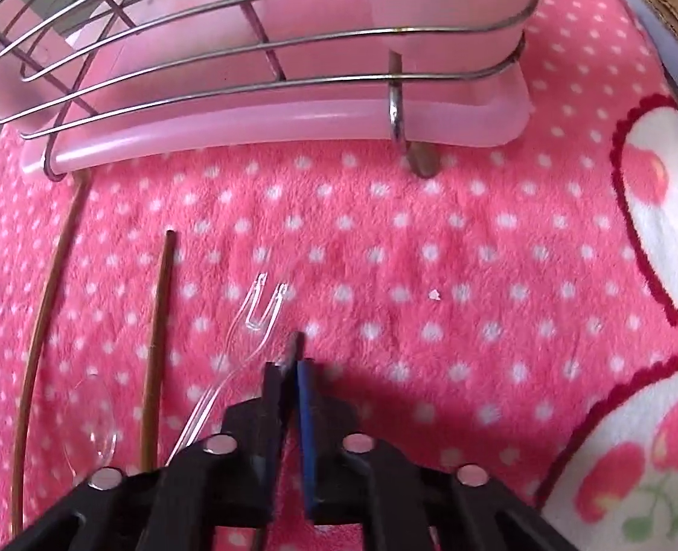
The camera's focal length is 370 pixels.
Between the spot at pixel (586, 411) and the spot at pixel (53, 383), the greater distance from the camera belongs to the spot at pixel (53, 383).
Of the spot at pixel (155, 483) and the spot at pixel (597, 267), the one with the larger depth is the spot at pixel (597, 267).
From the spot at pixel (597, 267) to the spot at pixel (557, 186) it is 0.04 meters.
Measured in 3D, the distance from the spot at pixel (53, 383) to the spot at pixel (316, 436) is 0.15 meters.
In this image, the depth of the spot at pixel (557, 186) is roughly 0.13 meters.
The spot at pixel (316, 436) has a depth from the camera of 0.08 meters.
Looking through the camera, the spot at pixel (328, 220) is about 0.14 meters away.
